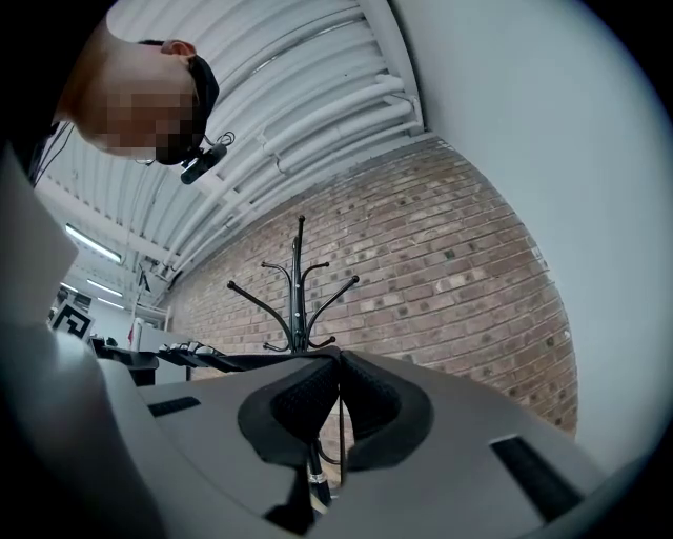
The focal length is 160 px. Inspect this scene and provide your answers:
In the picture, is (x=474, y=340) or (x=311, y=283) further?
(x=311, y=283)

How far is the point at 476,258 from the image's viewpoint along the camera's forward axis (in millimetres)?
526

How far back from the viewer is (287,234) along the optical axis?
1.089m

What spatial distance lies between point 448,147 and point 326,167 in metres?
0.936

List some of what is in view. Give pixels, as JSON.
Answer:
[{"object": "strap", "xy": [263, 360]}]

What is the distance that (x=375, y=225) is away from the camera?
79.6 centimetres

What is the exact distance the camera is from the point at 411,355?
0.512 metres

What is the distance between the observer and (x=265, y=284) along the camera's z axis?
0.985 metres

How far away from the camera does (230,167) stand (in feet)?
4.050

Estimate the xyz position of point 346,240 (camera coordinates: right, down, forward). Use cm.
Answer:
(3.8, -16.2, 83.8)

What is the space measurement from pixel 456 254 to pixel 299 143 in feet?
3.963

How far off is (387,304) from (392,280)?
0.105 m

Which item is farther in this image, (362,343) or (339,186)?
(339,186)

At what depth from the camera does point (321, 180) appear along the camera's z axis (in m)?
1.204

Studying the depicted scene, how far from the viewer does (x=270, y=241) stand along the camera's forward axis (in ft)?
3.774

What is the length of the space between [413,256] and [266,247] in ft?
3.332

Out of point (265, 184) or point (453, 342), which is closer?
point (453, 342)

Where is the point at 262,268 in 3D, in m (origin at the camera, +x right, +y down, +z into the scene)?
(-0.548, -0.014, 1.064)
